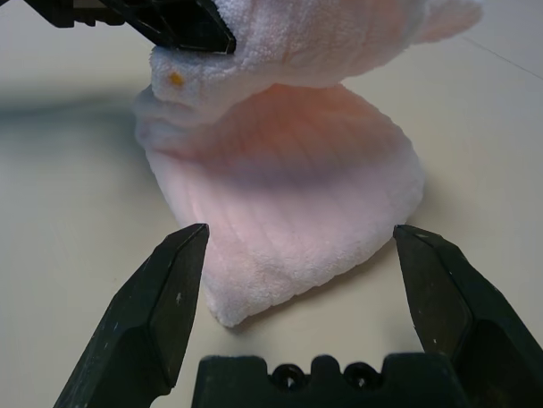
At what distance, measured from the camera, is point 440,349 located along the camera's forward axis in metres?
0.087

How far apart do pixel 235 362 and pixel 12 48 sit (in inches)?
14.62

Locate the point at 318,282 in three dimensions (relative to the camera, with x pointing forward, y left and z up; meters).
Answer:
(0.173, -0.023, -0.039)

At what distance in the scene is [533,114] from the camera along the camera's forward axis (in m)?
0.328

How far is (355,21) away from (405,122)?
6.60 inches

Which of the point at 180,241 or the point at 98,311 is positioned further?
the point at 98,311

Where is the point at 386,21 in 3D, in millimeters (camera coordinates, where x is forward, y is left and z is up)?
(146, -48, 76)

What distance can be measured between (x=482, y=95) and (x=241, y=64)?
0.978 ft

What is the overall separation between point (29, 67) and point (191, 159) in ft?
0.645

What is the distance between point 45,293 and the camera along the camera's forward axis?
15.9 cm

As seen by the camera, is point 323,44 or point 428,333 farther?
point 323,44

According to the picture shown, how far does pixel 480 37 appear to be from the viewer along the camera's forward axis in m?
0.452

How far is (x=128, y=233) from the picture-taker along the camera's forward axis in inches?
7.37

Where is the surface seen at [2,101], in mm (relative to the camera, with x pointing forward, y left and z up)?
(252, 199, 76)

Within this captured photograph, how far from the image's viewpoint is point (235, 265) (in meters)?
0.167

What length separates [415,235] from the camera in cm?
11.0

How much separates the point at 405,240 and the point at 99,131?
217 millimetres

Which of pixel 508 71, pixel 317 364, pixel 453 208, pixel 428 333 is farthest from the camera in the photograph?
pixel 508 71

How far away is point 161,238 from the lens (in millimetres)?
187

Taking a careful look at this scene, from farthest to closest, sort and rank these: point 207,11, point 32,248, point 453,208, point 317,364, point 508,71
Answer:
point 508,71 → point 453,208 → point 32,248 → point 207,11 → point 317,364

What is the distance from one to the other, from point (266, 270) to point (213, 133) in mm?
93

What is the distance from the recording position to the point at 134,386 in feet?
0.247

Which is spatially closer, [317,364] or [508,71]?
[317,364]
